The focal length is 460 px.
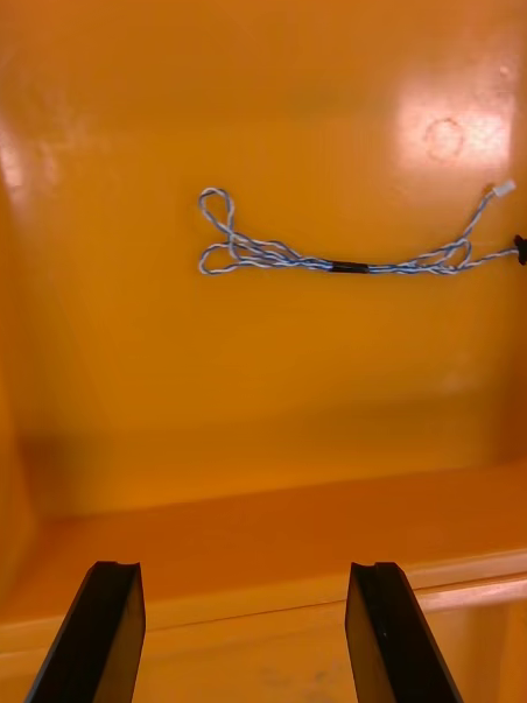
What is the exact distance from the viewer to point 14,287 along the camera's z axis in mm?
214

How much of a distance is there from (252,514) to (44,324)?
5.81 inches

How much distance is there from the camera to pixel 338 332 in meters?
0.244

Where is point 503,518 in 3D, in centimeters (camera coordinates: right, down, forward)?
(12.6, 8.8, 24.4)

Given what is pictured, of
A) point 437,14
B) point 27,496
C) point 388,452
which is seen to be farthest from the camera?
point 388,452

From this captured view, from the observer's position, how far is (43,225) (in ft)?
0.682

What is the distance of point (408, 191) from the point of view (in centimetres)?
22.8

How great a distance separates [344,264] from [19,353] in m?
0.168

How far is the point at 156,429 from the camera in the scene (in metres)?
0.245

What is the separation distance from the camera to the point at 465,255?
0.242m

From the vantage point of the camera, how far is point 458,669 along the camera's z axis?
335 millimetres

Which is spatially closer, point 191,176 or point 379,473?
point 191,176

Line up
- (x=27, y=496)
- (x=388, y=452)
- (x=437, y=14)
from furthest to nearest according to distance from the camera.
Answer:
(x=388, y=452)
(x=27, y=496)
(x=437, y=14)

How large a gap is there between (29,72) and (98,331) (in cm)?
11.5

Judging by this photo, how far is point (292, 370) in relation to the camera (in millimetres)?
246

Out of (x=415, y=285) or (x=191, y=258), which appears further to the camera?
(x=415, y=285)

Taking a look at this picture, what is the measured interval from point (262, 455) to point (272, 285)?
3.77 inches

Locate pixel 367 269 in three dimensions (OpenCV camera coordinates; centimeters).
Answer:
(5.2, -4.1, 23.4)

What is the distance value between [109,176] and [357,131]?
117 mm

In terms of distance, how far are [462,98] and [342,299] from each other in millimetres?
109

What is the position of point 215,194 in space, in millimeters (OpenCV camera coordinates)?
(-23, -74, 215)

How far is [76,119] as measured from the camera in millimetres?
198

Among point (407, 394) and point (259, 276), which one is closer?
point (259, 276)
